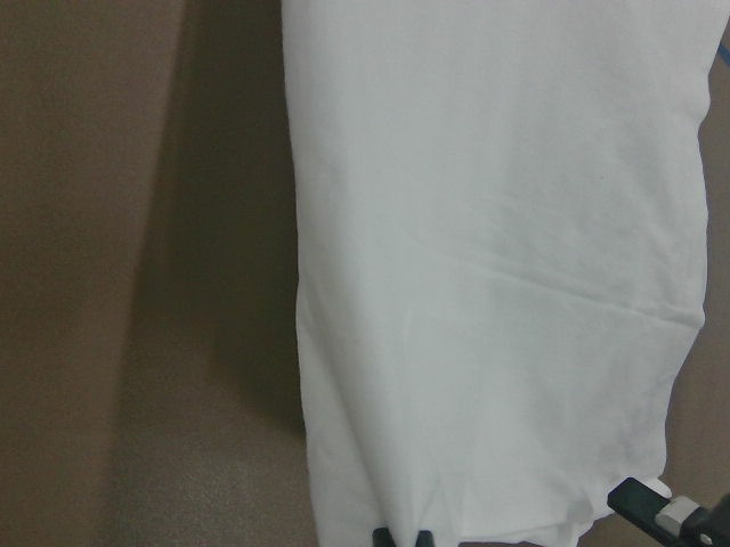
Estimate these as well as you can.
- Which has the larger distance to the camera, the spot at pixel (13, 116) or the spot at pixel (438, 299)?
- the spot at pixel (438, 299)
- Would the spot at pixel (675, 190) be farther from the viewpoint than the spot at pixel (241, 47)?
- yes
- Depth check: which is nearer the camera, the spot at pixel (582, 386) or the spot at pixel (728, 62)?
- the spot at pixel (582, 386)
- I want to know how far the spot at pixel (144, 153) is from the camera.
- 177 millimetres
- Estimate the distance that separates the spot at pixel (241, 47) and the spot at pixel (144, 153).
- 54 millimetres
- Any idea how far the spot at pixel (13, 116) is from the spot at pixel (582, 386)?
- 302 millimetres
